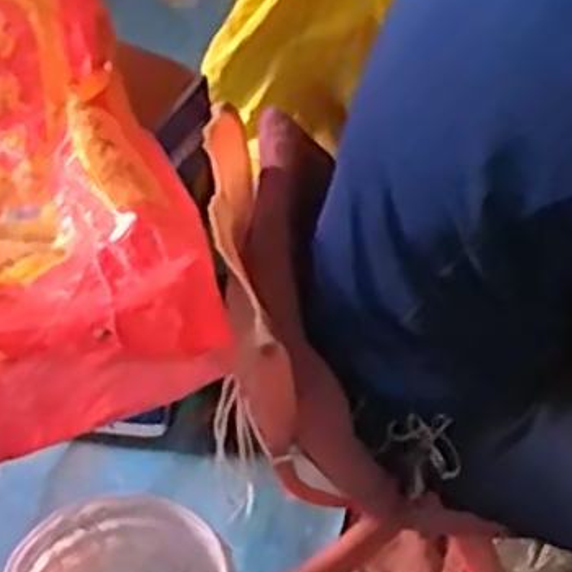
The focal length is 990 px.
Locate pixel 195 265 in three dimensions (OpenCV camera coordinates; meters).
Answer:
(-0.068, -0.014, 0.786)

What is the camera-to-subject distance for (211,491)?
124.5cm

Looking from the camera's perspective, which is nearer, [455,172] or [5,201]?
[455,172]

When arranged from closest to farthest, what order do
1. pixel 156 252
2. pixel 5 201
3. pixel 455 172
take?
pixel 455 172
pixel 156 252
pixel 5 201

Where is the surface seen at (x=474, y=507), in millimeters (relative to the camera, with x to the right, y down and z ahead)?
(159, 186, 805)

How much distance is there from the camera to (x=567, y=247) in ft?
2.150

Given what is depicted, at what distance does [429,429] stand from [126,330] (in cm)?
25.6

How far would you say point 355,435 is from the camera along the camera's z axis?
0.856 meters

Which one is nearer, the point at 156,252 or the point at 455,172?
the point at 455,172

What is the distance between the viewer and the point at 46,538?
97.9 centimetres

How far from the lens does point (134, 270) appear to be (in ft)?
2.615

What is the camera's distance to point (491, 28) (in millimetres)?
645

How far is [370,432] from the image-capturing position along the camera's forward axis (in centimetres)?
83.9

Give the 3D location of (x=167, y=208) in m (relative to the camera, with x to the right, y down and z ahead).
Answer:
(-0.093, -0.061, 0.832)

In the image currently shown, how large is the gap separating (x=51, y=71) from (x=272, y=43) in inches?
16.64

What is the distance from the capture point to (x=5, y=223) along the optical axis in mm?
943

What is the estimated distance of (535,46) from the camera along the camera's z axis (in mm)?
602

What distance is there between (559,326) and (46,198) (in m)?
0.491

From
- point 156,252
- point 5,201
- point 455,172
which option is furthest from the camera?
point 5,201

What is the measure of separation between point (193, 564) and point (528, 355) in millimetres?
468

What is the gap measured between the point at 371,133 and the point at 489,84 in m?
0.125

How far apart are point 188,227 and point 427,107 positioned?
230mm
